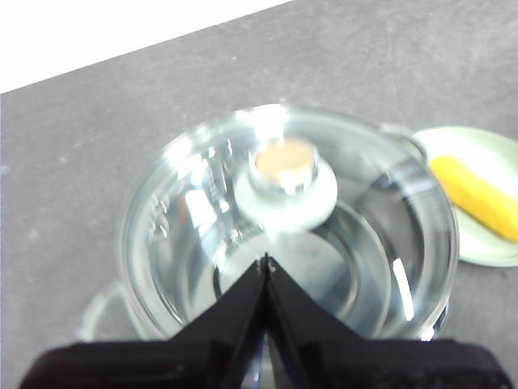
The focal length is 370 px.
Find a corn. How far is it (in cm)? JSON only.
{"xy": [490, 206], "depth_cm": 39.5}
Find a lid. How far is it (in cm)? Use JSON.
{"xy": [308, 186], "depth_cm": 23.3}
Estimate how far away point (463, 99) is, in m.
0.567
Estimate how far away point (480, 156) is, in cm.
48.3
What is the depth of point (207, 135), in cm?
33.6
